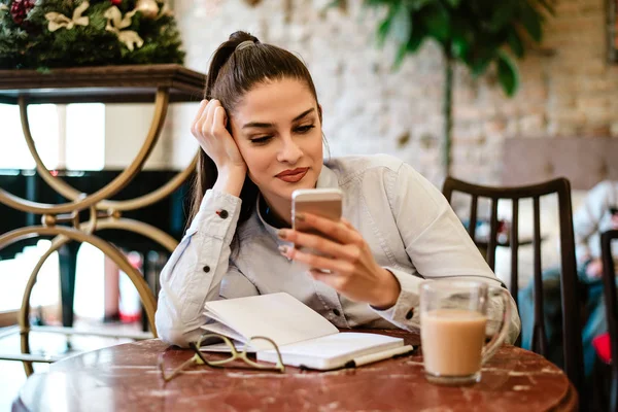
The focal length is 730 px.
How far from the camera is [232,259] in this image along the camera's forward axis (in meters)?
1.45

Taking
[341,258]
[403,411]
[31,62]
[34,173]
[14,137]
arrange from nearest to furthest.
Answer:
[403,411] → [341,258] → [31,62] → [34,173] → [14,137]

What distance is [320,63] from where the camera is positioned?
5320mm

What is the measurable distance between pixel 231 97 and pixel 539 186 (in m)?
0.75

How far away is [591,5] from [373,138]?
5.46 feet

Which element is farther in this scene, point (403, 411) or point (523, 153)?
point (523, 153)

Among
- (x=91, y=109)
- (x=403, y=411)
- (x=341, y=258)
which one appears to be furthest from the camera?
(x=91, y=109)

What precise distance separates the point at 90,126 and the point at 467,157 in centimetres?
278

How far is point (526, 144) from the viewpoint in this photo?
471 cm

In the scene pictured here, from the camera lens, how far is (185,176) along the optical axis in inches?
82.8

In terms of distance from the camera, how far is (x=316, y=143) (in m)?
1.30

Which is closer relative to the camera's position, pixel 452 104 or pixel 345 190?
pixel 345 190

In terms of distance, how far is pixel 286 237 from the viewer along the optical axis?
96 centimetres

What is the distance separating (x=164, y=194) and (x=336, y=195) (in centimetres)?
130

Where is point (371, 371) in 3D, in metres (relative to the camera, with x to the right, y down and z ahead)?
(0.08, 0.22, 0.97)

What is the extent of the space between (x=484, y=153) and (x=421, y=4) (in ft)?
3.76

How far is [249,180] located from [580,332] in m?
0.81

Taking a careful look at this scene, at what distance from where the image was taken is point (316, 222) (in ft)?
3.09

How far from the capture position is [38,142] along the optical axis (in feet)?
16.6

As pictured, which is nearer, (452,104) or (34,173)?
(34,173)

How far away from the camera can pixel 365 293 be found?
1052mm

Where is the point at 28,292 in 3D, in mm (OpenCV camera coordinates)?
(-823, 252, 2135)

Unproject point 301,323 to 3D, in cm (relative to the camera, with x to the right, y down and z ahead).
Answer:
(-1, 19, 117)
